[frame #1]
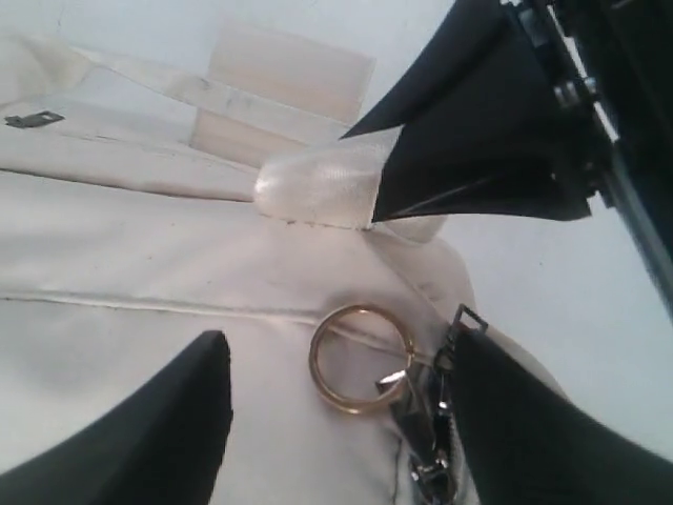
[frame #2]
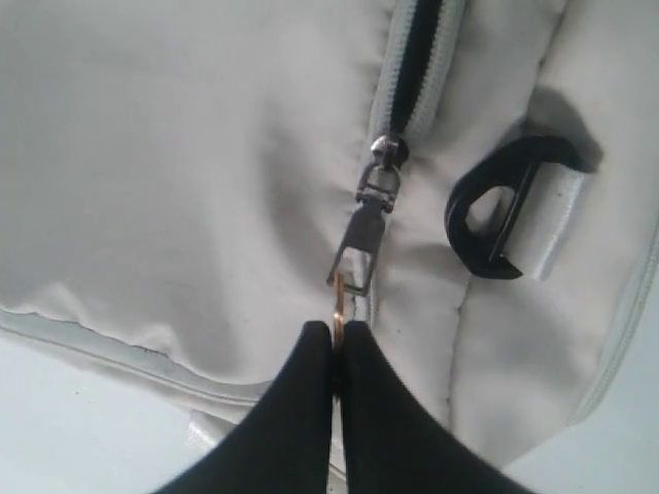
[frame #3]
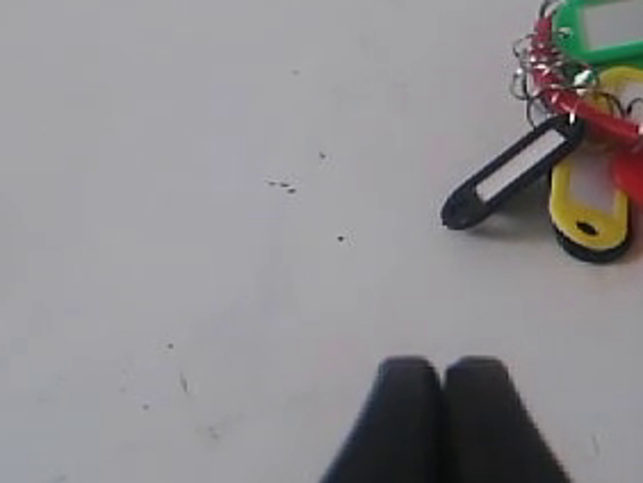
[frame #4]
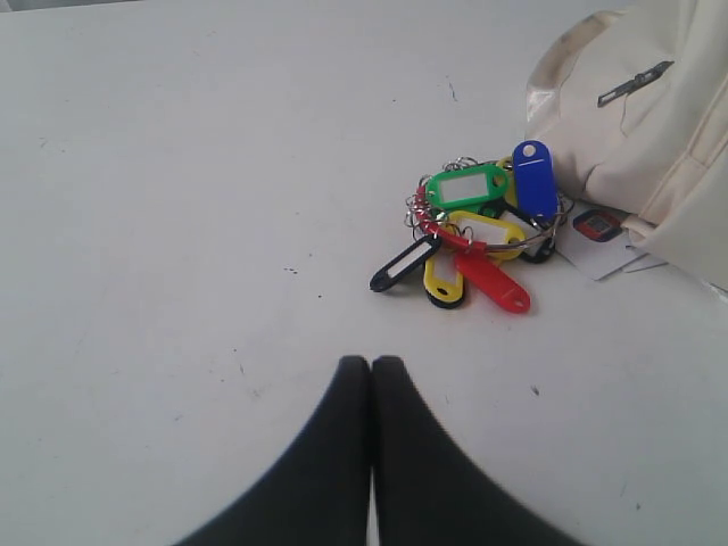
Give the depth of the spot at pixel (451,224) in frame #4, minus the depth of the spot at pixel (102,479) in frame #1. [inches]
10.2 in.
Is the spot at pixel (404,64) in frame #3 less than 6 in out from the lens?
No.
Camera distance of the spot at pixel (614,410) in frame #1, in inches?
12.9 in.
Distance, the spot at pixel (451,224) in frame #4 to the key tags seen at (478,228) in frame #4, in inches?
0.6 in.
